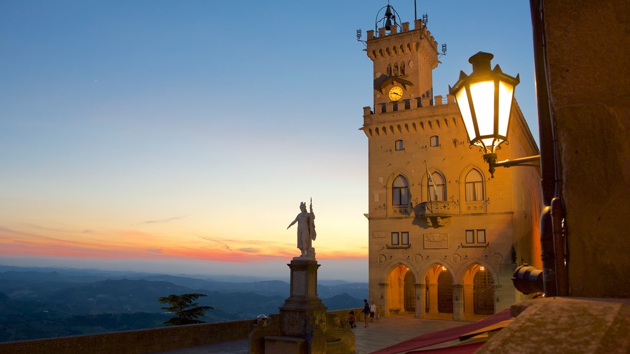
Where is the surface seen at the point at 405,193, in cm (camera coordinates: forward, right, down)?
(3528, 625, 117)

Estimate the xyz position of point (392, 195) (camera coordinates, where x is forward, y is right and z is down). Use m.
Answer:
(35.72, 5.47, 1.32)

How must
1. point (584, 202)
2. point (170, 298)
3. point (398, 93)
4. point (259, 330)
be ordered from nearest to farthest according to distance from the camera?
1. point (584, 202)
2. point (259, 330)
3. point (170, 298)
4. point (398, 93)

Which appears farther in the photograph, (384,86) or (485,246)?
(384,86)

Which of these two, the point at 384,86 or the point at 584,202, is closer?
the point at 584,202

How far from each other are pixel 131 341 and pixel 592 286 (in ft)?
59.1

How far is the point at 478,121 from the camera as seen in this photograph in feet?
13.8

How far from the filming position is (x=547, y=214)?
9.29 feet

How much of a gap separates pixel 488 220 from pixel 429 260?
4663 mm

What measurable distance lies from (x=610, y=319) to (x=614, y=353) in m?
0.18

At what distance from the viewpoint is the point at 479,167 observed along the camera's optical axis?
32.9 m

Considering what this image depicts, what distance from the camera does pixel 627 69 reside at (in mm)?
2811

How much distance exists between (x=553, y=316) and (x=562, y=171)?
1.08 m

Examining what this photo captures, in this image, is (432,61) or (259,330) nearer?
(259,330)

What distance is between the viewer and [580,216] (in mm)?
2691

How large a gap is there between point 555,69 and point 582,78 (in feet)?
0.49

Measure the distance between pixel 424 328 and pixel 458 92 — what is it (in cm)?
2471

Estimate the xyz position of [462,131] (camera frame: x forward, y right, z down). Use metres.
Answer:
(33.62, 9.78, -3.03)

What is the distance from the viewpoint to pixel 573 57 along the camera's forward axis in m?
2.86

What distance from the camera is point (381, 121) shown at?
36.9 m

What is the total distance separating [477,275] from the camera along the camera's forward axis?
34.3 m

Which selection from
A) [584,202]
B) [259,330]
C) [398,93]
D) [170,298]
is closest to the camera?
[584,202]

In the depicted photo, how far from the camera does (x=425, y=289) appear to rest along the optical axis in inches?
1352
